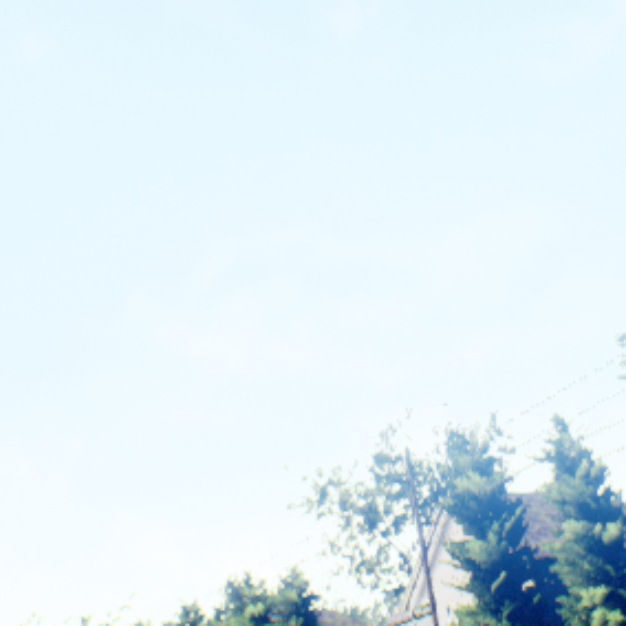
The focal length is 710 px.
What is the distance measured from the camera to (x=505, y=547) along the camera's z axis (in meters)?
28.2

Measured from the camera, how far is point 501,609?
92.4 ft

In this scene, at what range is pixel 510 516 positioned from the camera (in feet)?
94.2

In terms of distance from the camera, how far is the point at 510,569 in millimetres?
28027

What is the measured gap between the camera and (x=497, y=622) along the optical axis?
88.8 ft

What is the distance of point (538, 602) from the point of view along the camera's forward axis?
2847cm

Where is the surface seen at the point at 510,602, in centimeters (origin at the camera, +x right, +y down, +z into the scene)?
(768, 1077, 2711)

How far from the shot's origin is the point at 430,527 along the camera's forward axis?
39808 millimetres

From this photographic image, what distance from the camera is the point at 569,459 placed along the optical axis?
84.2 ft

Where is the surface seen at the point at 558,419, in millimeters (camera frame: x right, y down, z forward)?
(9431, 4034, 26015)

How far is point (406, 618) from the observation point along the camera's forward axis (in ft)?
162
